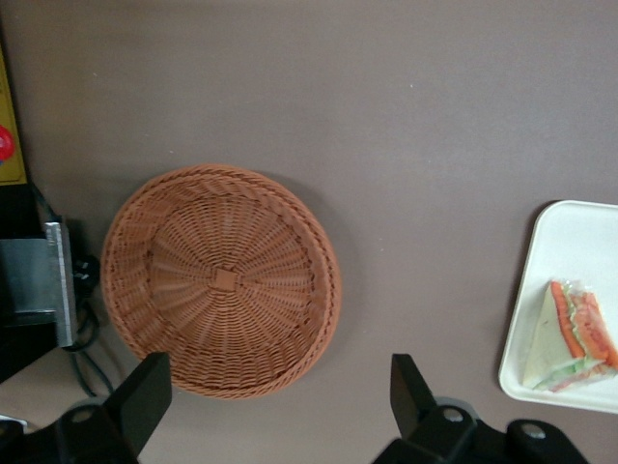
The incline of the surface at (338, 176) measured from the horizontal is 0 degrees.
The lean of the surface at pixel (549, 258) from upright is 89 degrees.
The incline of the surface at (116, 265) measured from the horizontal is 60 degrees.
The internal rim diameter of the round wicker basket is 27 centimeters.
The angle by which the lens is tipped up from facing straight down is 13 degrees.
